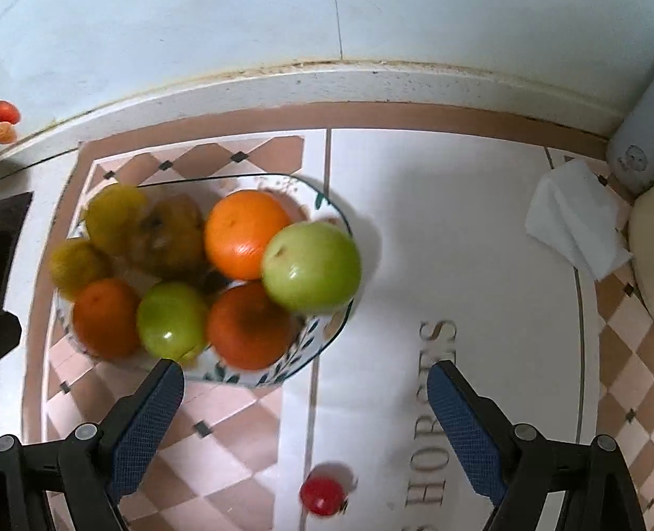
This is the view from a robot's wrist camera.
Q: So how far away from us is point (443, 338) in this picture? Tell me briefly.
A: Relative to the camera, point (443, 338) sits at a depth of 226 millimeters.
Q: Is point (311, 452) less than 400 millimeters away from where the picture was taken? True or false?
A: True.
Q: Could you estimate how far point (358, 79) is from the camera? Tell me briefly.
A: Point (358, 79) appears at a camera distance of 270 millimeters.
